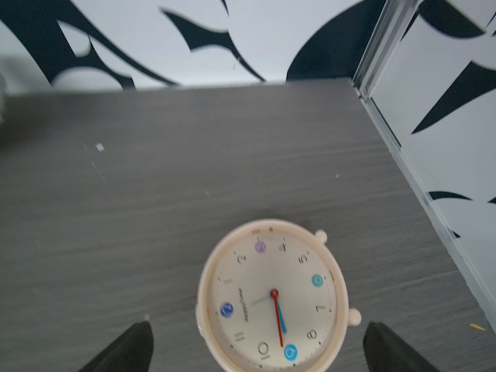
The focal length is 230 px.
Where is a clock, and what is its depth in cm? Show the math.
Location: (272, 280)
Edges: (201, 336), (343, 276)
Span in pixels = √((343 - 201)² + (336 - 276)²) = 154 px
Physical span ≈ 12.0 cm
Depth = focal length · physical span / span in pixels = 230 · 12.0 / 154 = 17.9 cm
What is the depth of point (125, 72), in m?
0.353
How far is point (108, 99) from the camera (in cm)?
35.0
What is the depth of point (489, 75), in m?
0.264
